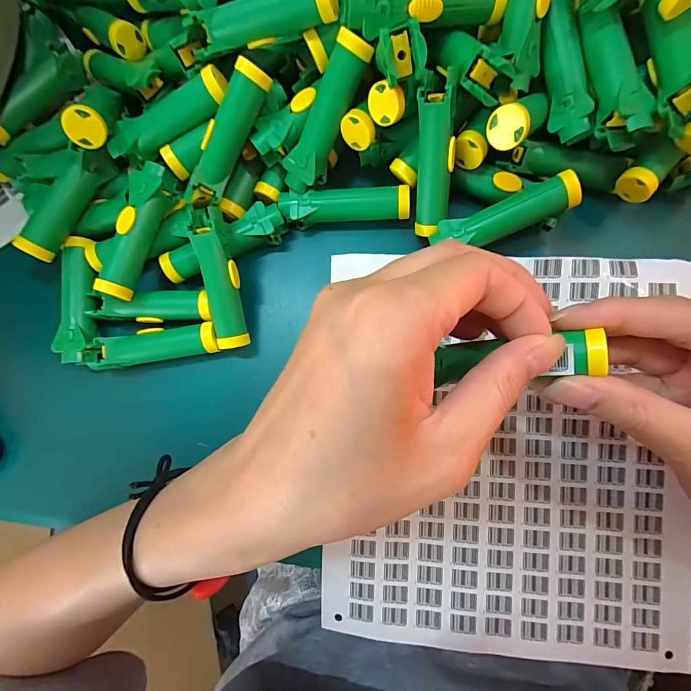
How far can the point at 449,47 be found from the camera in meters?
0.201

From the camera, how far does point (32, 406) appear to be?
28.9 cm

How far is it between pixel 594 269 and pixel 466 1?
0.153 m

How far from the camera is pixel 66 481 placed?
0.293 m

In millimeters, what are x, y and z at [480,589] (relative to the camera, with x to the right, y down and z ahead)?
(80, 143, 209)

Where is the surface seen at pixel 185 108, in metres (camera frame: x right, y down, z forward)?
(-0.093, -0.139, 0.237)

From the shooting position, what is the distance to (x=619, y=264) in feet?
0.671

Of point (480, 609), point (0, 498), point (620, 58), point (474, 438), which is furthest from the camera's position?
point (0, 498)

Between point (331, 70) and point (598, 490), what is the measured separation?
0.900 ft

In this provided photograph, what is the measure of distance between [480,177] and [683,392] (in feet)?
0.502

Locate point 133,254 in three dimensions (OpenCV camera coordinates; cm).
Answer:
(-12.4, -5.3, 23.4)

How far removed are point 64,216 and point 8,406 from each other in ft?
0.464

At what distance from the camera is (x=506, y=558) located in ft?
0.683

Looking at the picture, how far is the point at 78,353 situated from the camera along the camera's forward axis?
24.9 cm

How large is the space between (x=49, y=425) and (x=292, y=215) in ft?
0.791

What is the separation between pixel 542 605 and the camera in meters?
0.202

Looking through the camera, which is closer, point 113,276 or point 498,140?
point 498,140

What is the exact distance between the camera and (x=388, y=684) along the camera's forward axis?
0.282 m

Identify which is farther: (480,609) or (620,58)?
(480,609)

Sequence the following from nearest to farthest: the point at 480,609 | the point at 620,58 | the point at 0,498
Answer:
1. the point at 620,58
2. the point at 480,609
3. the point at 0,498

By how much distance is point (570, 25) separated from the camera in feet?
0.636

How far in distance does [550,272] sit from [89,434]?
355mm

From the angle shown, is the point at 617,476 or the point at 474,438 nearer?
the point at 474,438
